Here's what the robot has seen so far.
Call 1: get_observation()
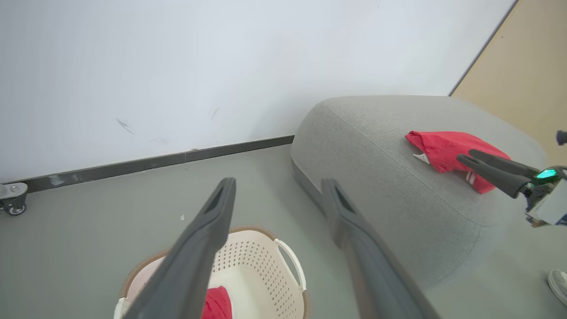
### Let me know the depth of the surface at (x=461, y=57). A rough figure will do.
55 in

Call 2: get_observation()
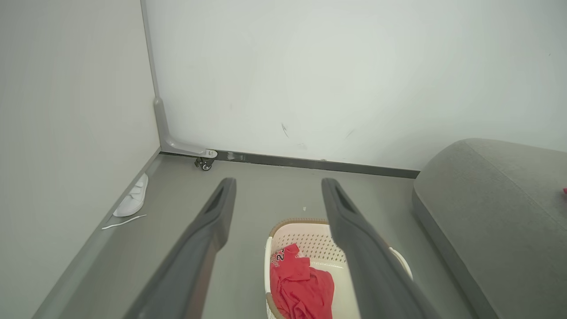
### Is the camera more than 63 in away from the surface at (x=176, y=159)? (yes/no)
no

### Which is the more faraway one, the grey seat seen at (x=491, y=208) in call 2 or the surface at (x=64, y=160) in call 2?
the grey seat seen at (x=491, y=208) in call 2

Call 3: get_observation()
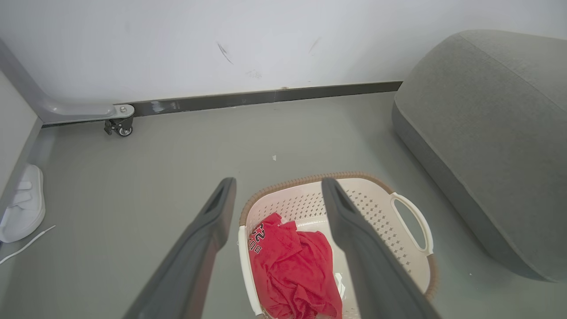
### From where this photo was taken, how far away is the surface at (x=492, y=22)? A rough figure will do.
30 in

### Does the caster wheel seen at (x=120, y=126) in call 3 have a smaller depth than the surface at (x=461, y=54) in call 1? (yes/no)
yes

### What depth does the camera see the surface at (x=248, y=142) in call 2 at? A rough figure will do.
34 in

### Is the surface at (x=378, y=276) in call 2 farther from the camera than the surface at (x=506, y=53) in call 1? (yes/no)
no

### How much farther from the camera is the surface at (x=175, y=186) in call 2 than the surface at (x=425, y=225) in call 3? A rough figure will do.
16 in

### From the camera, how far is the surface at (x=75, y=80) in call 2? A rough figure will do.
15 in

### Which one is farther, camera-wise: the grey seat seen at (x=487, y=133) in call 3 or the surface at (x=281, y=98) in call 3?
the surface at (x=281, y=98) in call 3

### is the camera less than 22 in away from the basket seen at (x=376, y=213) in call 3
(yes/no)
yes

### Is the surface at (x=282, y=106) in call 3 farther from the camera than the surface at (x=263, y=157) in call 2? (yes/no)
no

